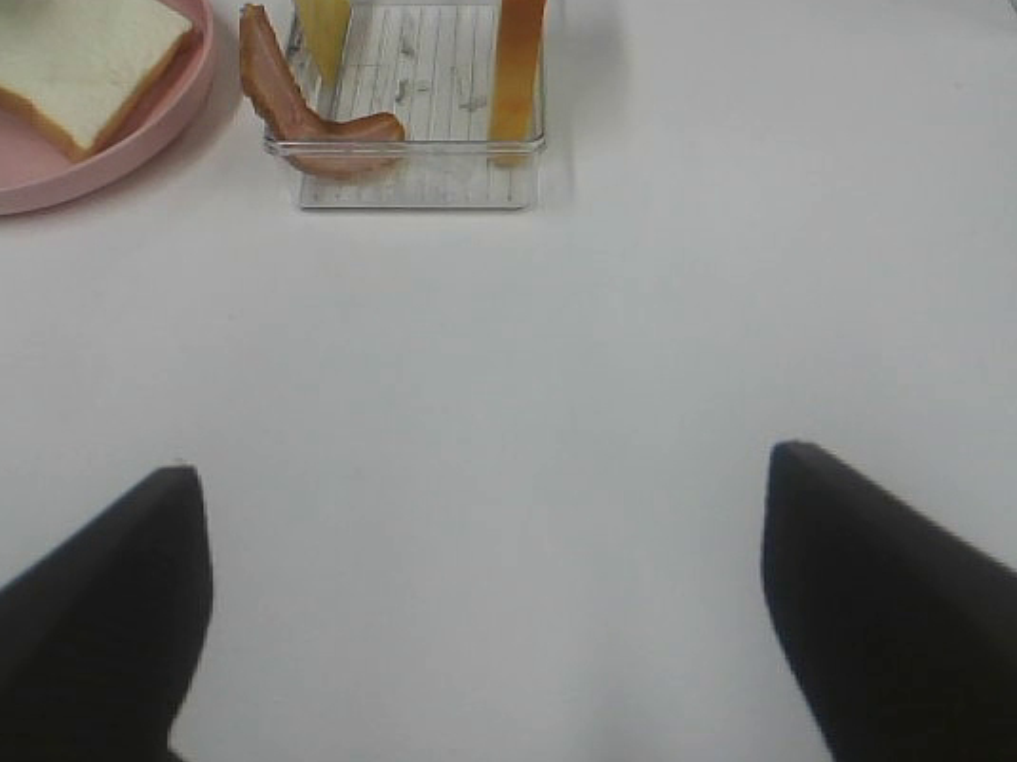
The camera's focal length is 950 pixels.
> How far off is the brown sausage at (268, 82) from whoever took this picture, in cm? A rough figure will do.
The depth is 44 centimeters.
